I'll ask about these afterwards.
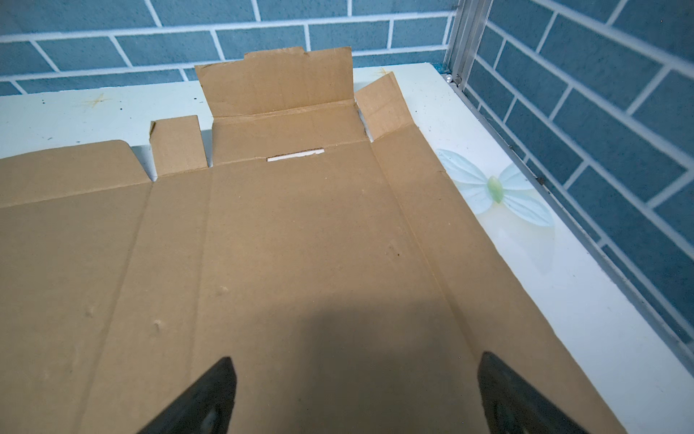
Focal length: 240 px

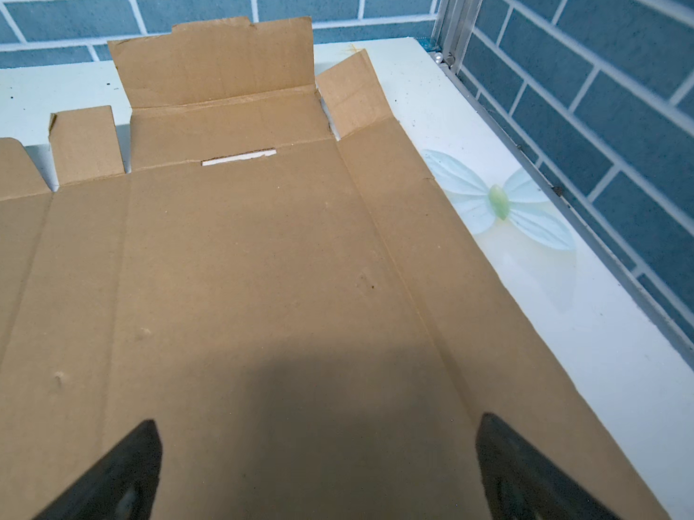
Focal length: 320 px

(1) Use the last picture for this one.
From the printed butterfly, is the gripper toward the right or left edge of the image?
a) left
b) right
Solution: a)
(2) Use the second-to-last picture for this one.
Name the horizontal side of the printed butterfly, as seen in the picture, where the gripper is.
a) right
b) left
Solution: b)
